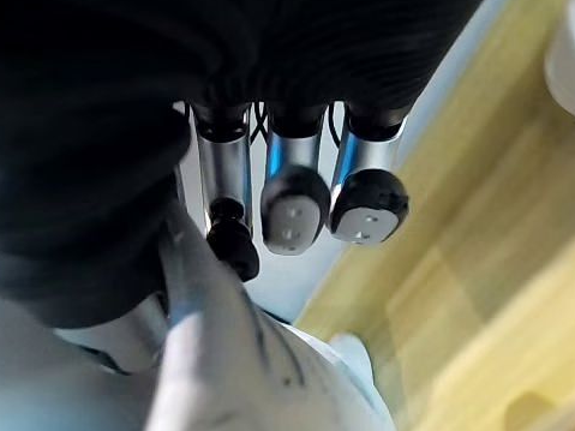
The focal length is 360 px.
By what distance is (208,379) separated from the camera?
6.4 centimetres

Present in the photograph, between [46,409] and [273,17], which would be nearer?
[273,17]

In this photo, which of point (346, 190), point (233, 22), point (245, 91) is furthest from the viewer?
point (346, 190)

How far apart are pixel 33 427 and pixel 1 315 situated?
0.119 ft

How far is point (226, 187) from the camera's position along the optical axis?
0.440 ft

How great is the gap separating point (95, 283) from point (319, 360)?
0.07 meters

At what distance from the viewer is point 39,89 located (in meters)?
0.04

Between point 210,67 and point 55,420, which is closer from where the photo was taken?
point 210,67

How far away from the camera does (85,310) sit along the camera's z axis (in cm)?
7.0

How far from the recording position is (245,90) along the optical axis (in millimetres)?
79

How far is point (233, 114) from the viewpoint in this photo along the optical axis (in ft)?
0.37

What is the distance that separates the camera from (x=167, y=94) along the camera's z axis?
56 millimetres

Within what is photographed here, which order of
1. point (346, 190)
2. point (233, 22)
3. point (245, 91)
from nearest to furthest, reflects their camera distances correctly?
point (233, 22) → point (245, 91) → point (346, 190)

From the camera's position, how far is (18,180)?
0.05m

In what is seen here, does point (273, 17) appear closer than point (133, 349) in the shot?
Yes

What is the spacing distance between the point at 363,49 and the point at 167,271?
0.06 metres

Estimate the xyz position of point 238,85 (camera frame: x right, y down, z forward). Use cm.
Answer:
(-1.0, -2.6, 7.4)

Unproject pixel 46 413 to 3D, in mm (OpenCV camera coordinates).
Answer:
(-67, 55, 93)

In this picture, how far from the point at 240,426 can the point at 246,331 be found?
1.9cm

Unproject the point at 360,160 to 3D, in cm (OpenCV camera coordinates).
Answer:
(2.4, -1.8, 12.5)

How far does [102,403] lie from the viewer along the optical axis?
0.10 meters

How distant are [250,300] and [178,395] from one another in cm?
3.2
